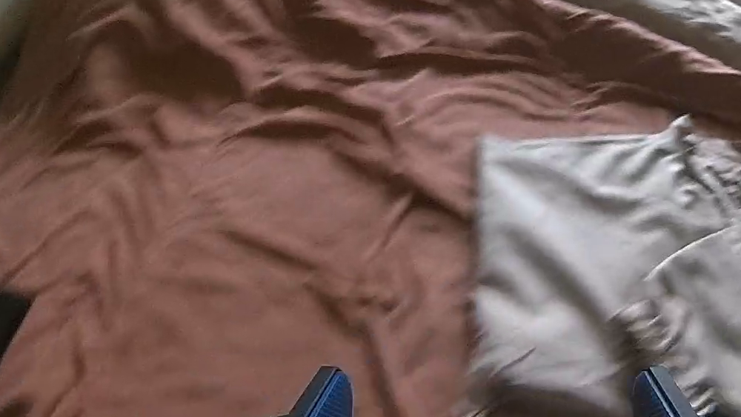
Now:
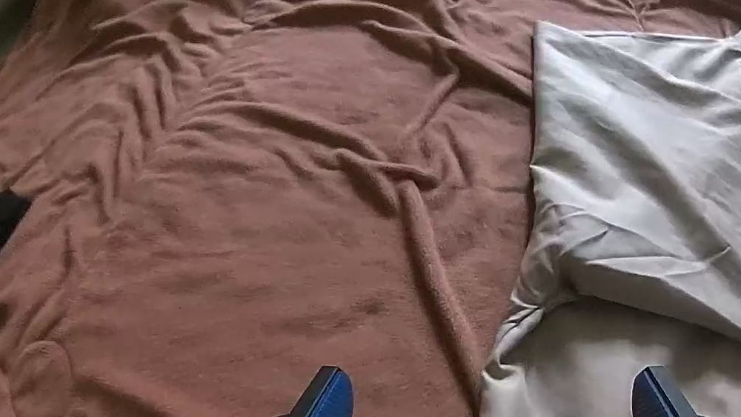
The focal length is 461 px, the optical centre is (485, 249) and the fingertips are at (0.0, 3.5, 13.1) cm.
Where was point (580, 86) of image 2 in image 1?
[514, 208]
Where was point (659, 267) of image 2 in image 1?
[579, 375]
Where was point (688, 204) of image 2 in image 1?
[606, 316]
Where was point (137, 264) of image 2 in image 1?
[143, 372]
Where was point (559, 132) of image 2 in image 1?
[496, 256]
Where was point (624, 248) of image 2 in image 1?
[548, 361]
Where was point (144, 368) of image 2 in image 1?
out of view
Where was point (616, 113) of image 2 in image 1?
[546, 234]
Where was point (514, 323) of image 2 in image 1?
out of view
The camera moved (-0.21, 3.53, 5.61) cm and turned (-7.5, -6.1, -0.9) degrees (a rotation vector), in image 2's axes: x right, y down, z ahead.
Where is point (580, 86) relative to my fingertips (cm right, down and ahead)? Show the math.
Same point in image 1: (514, 208)
Lens distortion: too large to triangulate
Depth ~ 32.6 cm
Right of the camera ~ 7.2 cm
Down from the camera ~ -12.3 cm
Offset = (right, down, depth) - fingertips = (7.2, -12.3, 32.6) - (0.0, 3.5, 13.1) = (7.2, -15.8, 19.5) cm
Between the fingers? no
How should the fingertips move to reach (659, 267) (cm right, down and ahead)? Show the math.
Same point in image 1: (579, 375)
Lens distortion: too large to triangulate
Depth ~ 22.1 cm
Right of the camera ~ 8.8 cm
Down from the camera ~ 0.9 cm
Offset = (right, down, depth) - fingertips = (8.8, 0.9, 22.1) - (0.0, 3.5, 13.1) = (8.8, -2.6, 9.0) cm
Between the fingers? no
